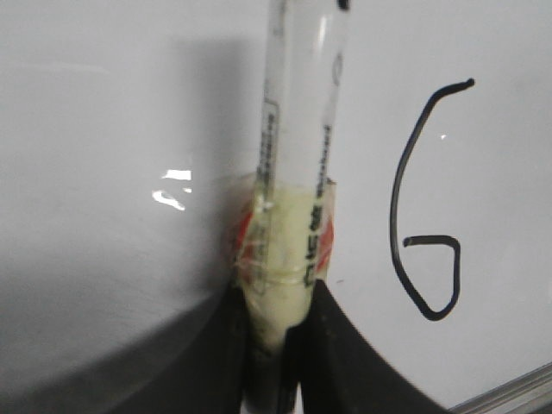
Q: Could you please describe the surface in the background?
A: A smooth, shiny whiteboard-like surface
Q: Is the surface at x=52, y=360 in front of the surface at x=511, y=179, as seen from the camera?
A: yes
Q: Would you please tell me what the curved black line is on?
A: The curved black line is on the pale, shiny surface.
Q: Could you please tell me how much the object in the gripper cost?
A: I'm sorry, but the photo can't tell me its price.
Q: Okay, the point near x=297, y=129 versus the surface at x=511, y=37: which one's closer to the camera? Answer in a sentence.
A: Of the two, the point near x=297, y=129 and the surface at x=511, y=37, the one nearest the camera is the point near x=297, y=129.
